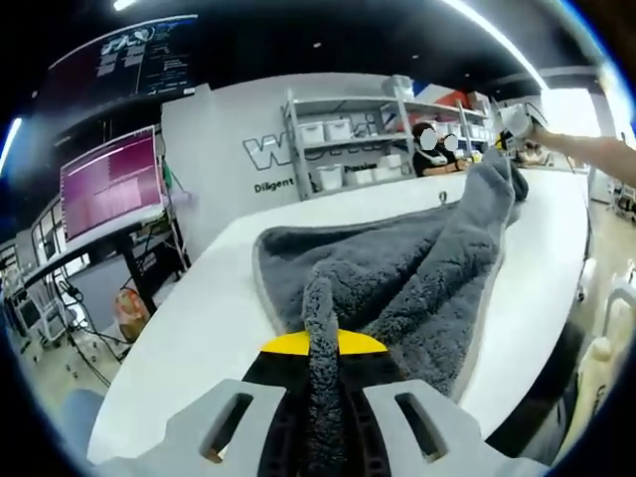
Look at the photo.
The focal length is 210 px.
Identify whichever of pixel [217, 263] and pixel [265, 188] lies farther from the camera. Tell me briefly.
Looks like pixel [265, 188].

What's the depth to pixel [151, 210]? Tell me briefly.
37.5 centimetres from the camera.

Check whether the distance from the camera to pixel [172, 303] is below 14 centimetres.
no

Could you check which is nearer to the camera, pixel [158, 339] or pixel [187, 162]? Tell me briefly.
Pixel [158, 339] is the nearer one.

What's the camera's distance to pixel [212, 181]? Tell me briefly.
Depth: 239.3 centimetres.

